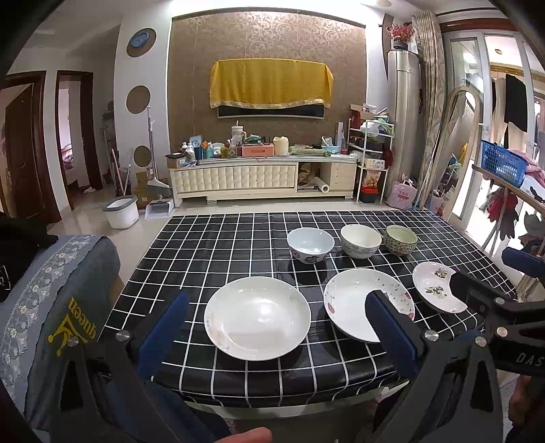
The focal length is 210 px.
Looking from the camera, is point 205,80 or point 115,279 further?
point 205,80

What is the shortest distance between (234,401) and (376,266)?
430mm

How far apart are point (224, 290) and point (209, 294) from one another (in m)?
0.049

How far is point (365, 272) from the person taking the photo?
408mm

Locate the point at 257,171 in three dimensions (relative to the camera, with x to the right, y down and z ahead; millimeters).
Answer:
(-161, -486, 1734)

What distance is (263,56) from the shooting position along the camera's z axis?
4.847 ft

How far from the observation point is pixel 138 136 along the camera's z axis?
1.669 metres

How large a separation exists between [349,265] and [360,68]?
2.205 m

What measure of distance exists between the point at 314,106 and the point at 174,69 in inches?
57.74

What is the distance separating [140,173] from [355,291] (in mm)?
1967

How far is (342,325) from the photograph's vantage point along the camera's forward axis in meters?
0.322

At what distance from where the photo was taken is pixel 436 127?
57.07 inches

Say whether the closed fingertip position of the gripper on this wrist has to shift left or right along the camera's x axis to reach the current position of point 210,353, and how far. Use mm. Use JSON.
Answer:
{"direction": "left", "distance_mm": 104}

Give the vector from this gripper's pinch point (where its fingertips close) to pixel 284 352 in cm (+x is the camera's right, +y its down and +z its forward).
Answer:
(1.3, 14.1, 12.9)

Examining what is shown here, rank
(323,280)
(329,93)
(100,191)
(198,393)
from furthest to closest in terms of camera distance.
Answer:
(100,191), (329,93), (323,280), (198,393)

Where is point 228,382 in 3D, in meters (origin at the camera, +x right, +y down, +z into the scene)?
(-0.068, 0.222, 0.235)

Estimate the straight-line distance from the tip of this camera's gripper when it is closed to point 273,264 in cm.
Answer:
35.5

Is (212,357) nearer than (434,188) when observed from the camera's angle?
Yes

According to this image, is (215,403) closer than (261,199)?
Yes

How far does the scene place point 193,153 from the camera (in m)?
1.600

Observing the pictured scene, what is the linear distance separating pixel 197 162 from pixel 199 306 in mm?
1541

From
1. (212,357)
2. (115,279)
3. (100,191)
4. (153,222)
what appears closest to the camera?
(212,357)

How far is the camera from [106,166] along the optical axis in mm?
2503

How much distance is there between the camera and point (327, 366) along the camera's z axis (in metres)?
0.261

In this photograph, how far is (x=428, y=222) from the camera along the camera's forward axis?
68.2 cm

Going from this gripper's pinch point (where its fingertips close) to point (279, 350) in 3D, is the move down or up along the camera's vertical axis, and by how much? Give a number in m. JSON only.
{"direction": "down", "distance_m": 0.145}

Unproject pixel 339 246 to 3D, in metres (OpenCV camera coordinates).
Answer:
(0.172, 0.048, 0.547)
